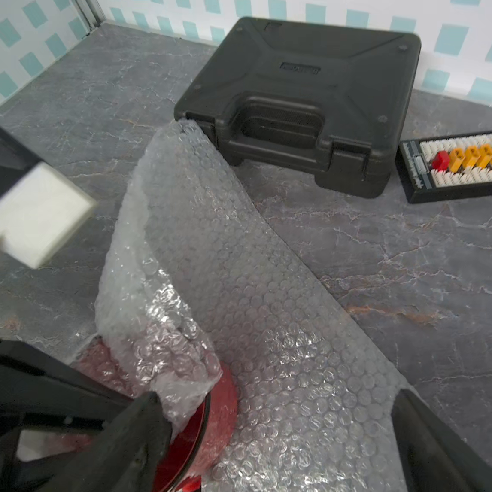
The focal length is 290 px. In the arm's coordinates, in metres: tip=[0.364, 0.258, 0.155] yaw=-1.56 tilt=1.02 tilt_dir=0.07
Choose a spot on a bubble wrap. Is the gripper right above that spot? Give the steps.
Bubble wrap: pixel (309, 457)
Spot straight below the gripper: (298, 430)
Gap right in the picture ≈ 0.008 m
Gap up in the picture ≈ -0.016 m
Picture right, in the arm's axes = (cos(yaw), sin(yaw)) = (cos(-1.56), sin(-1.56)) = (0.011, -1.000)
Picture up, in the arm's axes = (-sin(yaw), cos(yaw)) = (1.000, 0.011)
Move = gap right * picture right + gap up * picture up = 0.008 * (0.011, -1.000) + (-0.016) * (1.000, 0.011) = (-0.016, -0.008) m
New position = tip + move = (0.364, 0.258) + (-0.016, -0.008) = (0.348, 0.250) m
Distance to move = sqrt((-0.016)^2 + (-0.008)^2) = 0.018 m
Lined up (within 0.02 m)? 0.018 < 0.02, so yes
